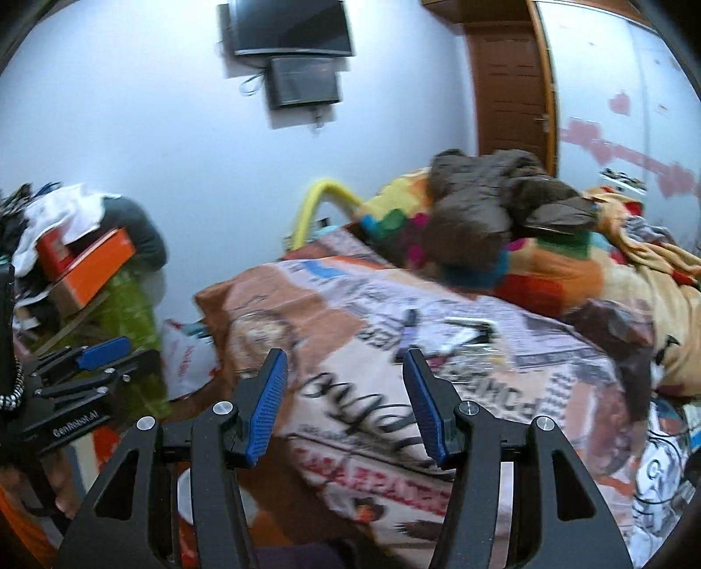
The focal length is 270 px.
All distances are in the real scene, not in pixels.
the point at (467, 128) ↔ the point at (508, 285) distance - 265cm
distance between the point at (485, 111) and the point at (282, 345) - 295cm
the point at (485, 111) depth from viewpoint - 204cm
